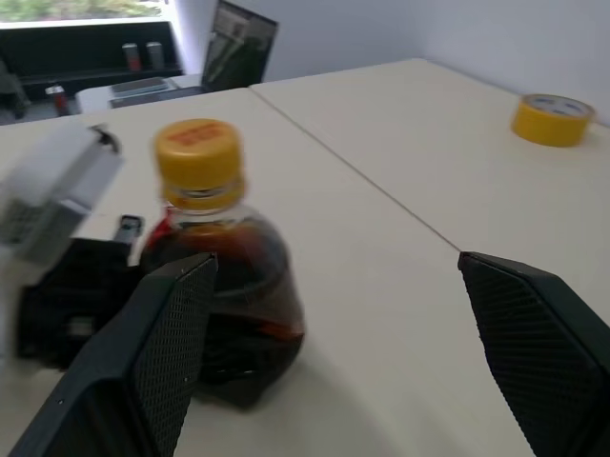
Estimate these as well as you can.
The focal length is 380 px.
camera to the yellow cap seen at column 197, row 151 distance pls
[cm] ~11.9 centimetres.
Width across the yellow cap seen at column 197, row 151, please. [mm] ~27 millimetres.
